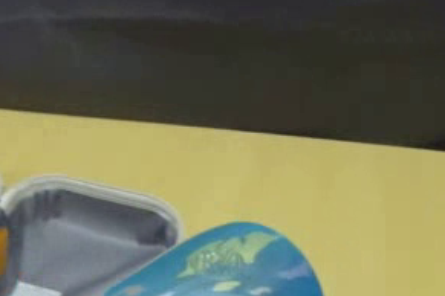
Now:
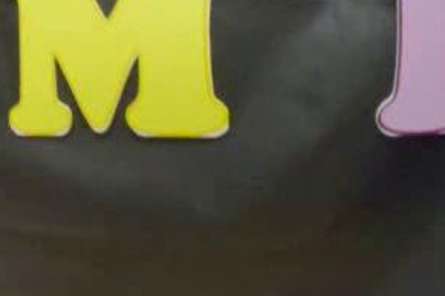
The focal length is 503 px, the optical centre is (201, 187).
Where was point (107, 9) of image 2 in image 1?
out of view
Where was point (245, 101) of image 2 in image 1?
out of view
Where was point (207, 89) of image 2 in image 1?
out of view
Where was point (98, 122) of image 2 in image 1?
out of view
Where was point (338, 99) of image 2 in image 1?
out of view
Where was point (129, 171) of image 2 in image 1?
out of view
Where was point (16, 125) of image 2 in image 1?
out of view
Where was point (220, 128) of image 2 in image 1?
out of view
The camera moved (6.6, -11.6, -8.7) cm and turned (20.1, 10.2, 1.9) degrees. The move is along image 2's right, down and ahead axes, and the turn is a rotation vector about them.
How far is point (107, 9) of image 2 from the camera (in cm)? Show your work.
Match in image 1: out of view, so can't triangulate
Depth by eye ≈ 69.4 cm
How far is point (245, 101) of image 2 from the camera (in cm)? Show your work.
Match in image 1: out of view, so can't triangulate
Depth by eye ≈ 69.5 cm
